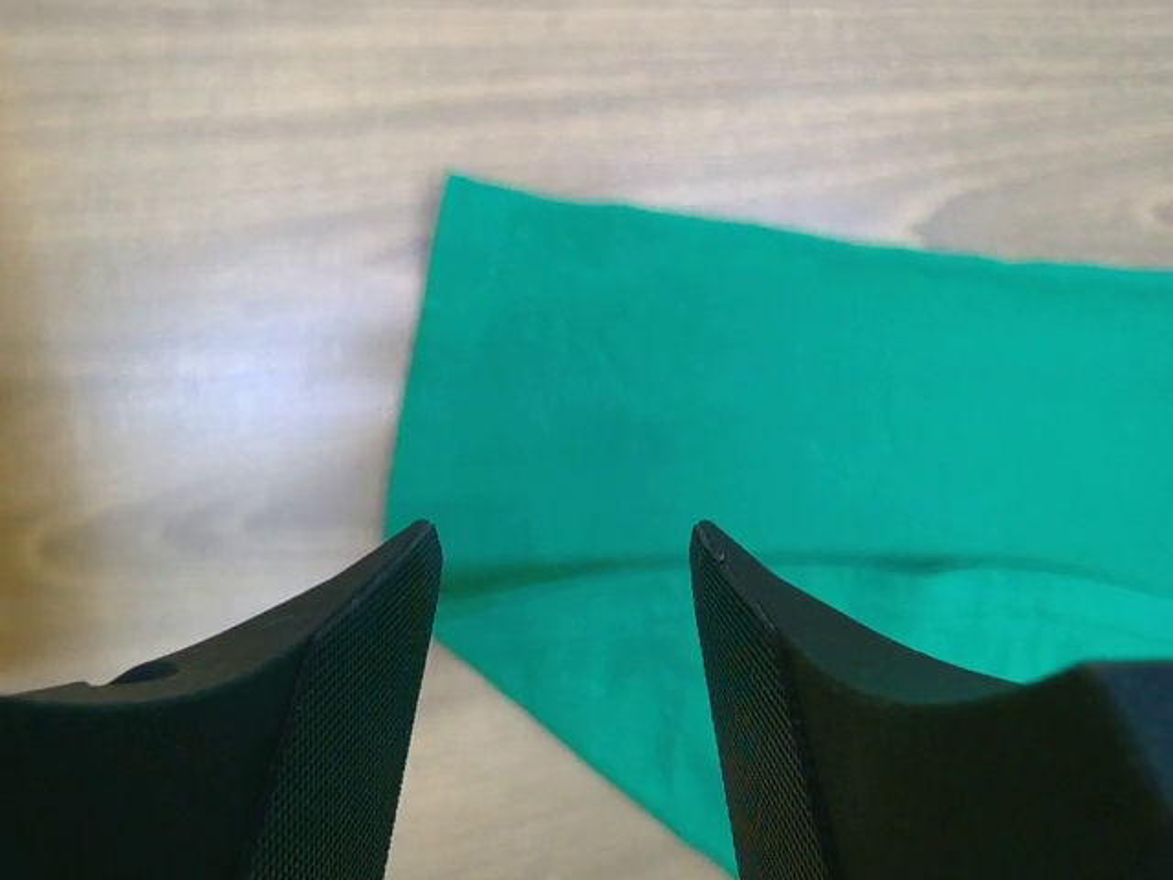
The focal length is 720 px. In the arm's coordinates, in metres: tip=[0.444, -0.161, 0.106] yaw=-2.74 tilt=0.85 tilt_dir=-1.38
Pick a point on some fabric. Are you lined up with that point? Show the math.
Fabric: pixel (926, 431)
Going straight down, the gripper lands at: (515, 483)
Error right in the image ≈ 0.153 m
Error up in the image ≈ 0.014 m
Image right, in the arm's axes = (cos(yaw), sin(yaw)) = (cos(-2.74), sin(-2.74)) = (-0.920, -0.391)
Image up, in the arm's axes = (-sin(yaw), cos(yaw)) = (0.391, -0.920)
Move = error right * image right + error up * image up = 0.153 * (-0.920, -0.391) + 0.014 * (0.391, -0.920) = (-0.135, -0.073) m
Target = tip + move = (0.444, -0.161) + (-0.135, -0.073) = (0.309, -0.234) m
Length of the move = sqrt((-0.135)^2 + (-0.073)^2) = 0.153 m
Lined up (within 0.02 m)? 0.153 >= 0.02, so no
